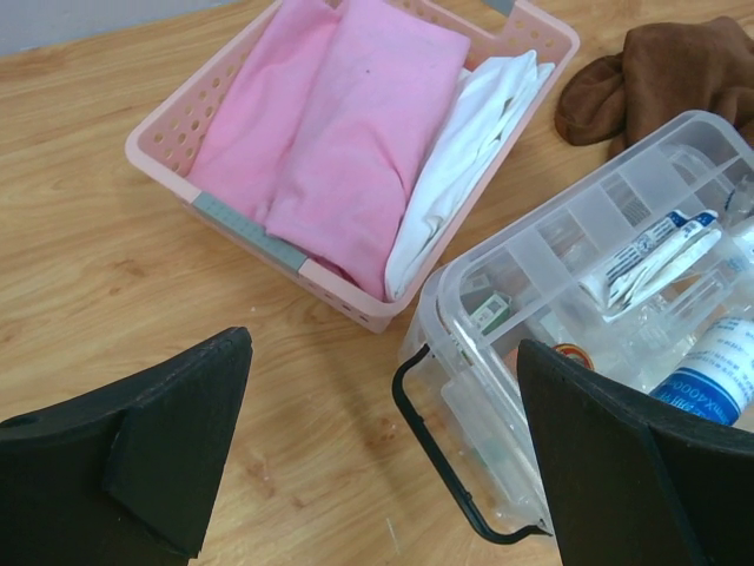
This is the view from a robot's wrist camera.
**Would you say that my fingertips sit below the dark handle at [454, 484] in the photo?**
no

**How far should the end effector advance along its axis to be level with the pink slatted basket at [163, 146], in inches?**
7.5

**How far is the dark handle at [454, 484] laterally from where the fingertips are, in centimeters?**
right by 4.0

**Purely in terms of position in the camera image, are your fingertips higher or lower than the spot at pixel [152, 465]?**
higher

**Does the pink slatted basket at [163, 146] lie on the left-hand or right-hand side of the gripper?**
left

